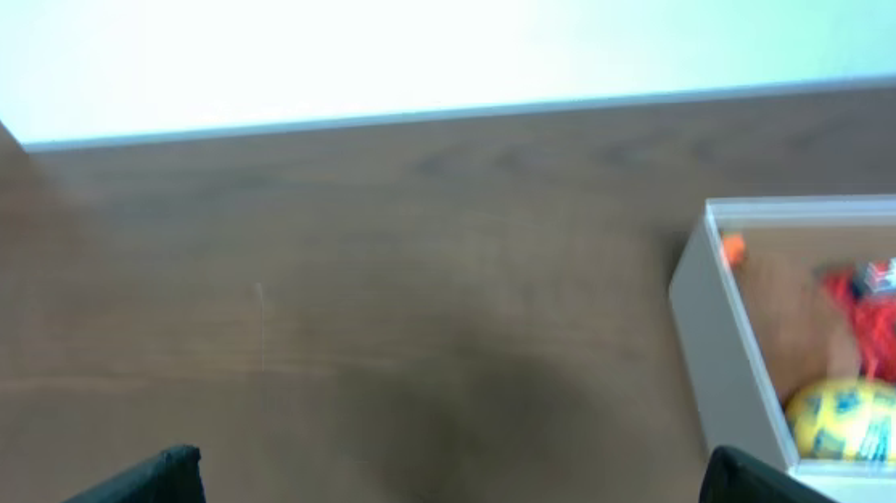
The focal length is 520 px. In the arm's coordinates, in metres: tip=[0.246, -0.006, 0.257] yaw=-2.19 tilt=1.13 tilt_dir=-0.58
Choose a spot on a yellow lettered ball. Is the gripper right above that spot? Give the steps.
Yellow lettered ball: pixel (856, 420)
Going straight down, the gripper lands: below the image
Error right in the image ≈ 0.206 m
Error up in the image ≈ 0.084 m
Image right, in the arm's axes = (cos(yaw), sin(yaw)) = (cos(-2.19), sin(-2.19)) = (-0.580, -0.814)
Image up, in the arm's axes = (-sin(yaw), cos(yaw)) = (0.814, -0.580)
Move = error right · image right + error up · image up = 0.206 · (-0.580, -0.814) + 0.084 · (0.814, -0.580) = (-0.051, -0.216) m
New position = tip + move = (0.246, -0.006) + (-0.051, -0.216) = (0.195, -0.222) m
Distance to move = √((-0.051)² + (-0.216)²) = 0.222 m
Lined up (within 0.02 m)? 0.222 ≥ 0.02, so no
